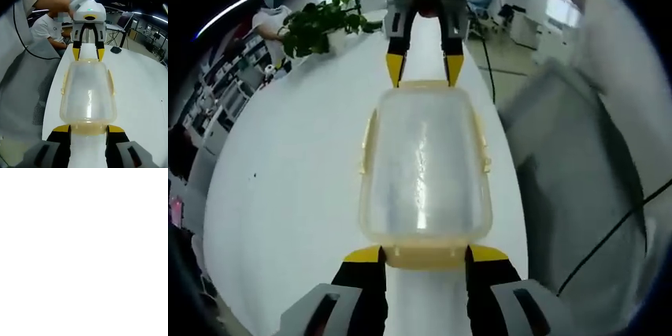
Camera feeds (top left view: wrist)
distance from camera to the point at <59, 59>, in cm? Answer in a sentence.
=> The point at <59, 59> sits about 41.2 cm away.
So how far away from us is the point at <77, 59> in this picture, in cm? Tell me briefly.
=> Maybe 21.6 cm.
Could you estimate how far the point at <118, 100> is from the camera, in cm? Tell me briefly.
=> 25.5 cm.
Does the camera see the point at <35, 112> from a shorter distance than the point at <126, 56>? Answer yes or no.
=> yes
What is the direct line distance between the point at <59, 59> and the point at <45, 110>, in cm? Tell me briefly.
=> Somewhere around 30.1 cm.
What is the depth value of the point at <87, 60>, in cm? Tell me briefly.
=> Looks like 21.7 cm.
Roughly how far is the point at <35, 112> from the point at <87, 60> in the actual scene, in cm? Answer in a sentence.
=> I'd say 26.5 cm.
